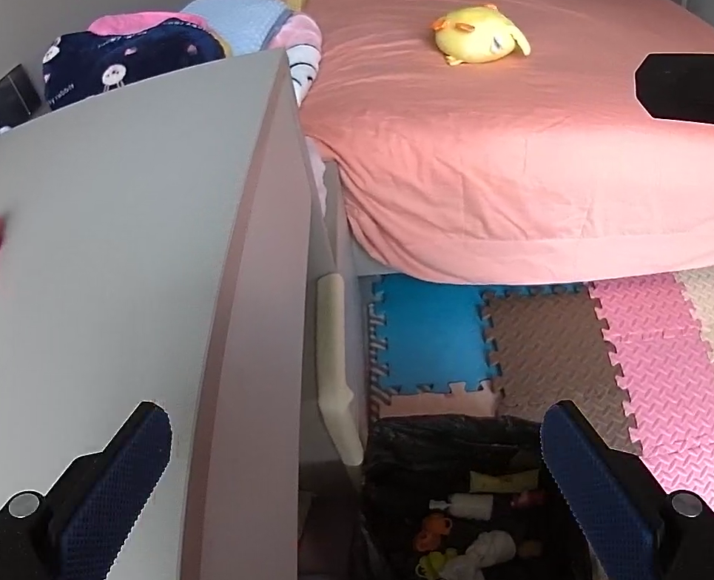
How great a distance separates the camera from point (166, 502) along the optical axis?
5.42 inches

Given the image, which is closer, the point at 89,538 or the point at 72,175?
the point at 89,538

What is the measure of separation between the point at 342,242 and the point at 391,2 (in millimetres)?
1037

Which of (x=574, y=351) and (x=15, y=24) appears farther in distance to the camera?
(x=574, y=351)

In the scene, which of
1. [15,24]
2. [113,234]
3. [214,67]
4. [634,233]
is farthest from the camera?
[634,233]

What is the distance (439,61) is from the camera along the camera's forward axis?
0.937m

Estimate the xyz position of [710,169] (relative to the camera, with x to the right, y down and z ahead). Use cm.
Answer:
(78.9, -26.9, 77.0)

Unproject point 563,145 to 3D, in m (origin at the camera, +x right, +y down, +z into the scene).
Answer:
(0.388, -0.272, 0.769)

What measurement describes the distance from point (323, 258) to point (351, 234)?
13.80 inches

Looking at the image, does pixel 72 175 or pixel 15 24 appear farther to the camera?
pixel 15 24

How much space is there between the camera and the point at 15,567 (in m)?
0.047

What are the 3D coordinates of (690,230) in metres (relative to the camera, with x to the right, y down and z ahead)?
(0.807, -0.145, 0.886)

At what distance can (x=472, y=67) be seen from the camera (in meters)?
0.908

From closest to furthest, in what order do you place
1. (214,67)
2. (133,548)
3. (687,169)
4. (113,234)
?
(133,548), (113,234), (214,67), (687,169)

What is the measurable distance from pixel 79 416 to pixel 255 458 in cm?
9.2

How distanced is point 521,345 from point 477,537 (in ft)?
1.472

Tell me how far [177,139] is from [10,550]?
0.976ft

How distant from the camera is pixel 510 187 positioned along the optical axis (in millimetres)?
832

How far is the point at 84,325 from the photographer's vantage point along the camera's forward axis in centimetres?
19.4

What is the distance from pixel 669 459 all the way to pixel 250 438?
927mm

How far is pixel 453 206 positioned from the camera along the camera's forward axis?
86.7 centimetres

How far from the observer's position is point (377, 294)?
1142 millimetres

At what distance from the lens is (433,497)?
759mm
